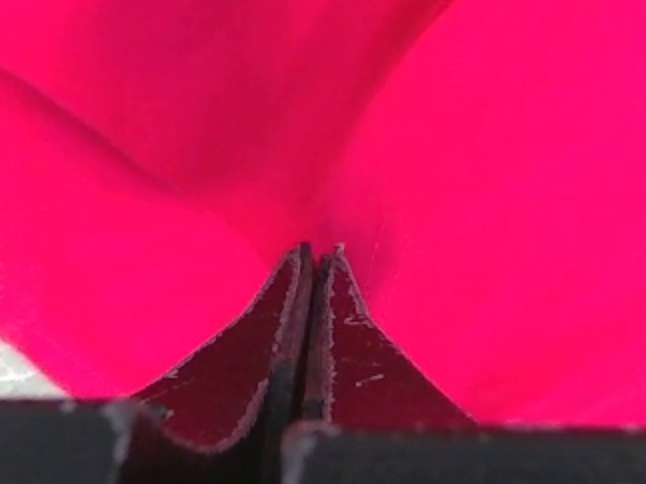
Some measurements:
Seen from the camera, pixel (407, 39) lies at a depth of 180 millimetres.
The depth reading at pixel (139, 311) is 196 millimetres.
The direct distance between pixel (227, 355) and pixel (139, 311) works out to 106 millimetres.
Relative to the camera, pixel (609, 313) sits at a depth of 235 millimetres.
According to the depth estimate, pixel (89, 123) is 171 millimetres from the camera.
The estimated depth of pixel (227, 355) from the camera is 96 millimetres.
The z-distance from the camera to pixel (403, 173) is 196 millimetres.
